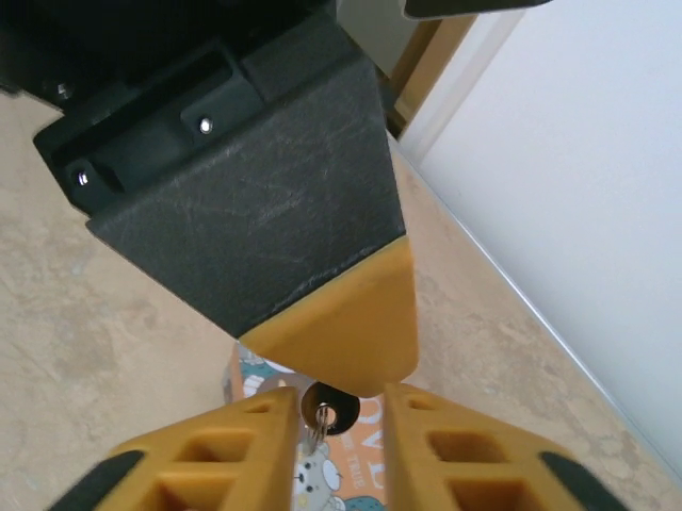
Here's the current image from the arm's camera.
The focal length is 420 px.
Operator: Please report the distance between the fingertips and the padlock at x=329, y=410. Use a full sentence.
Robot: Measured at the fingertips, my distance to the padlock at x=329, y=410 is 12 millimeters.
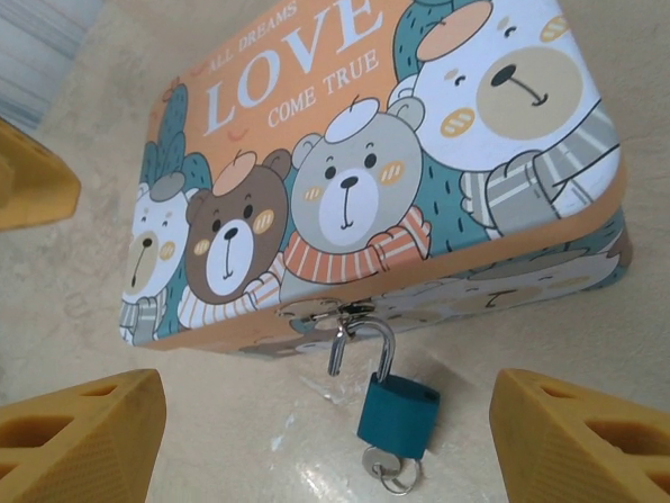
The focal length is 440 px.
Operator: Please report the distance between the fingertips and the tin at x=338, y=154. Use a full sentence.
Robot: Measured at the fingertips, my distance to the tin is 68 millimeters.
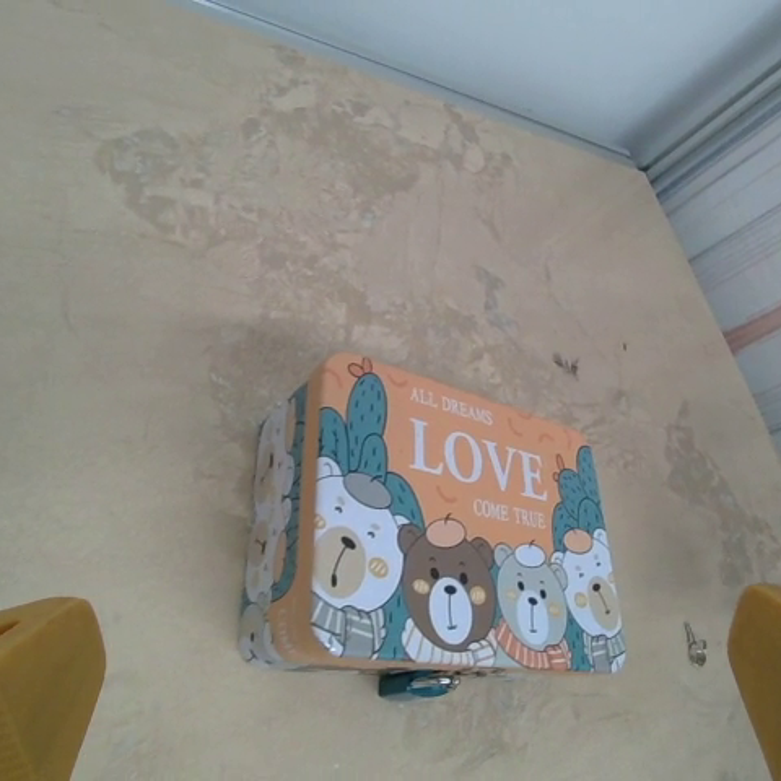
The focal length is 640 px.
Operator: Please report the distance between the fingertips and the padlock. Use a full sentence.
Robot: Measured at the fingertips, my distance to the padlock is 218 millimeters.
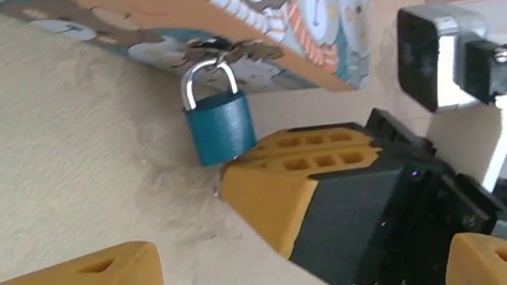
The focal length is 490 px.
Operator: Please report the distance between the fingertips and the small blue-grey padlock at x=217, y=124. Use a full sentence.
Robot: Measured at the fingertips, my distance to the small blue-grey padlock at x=217, y=124 is 96 millimeters.
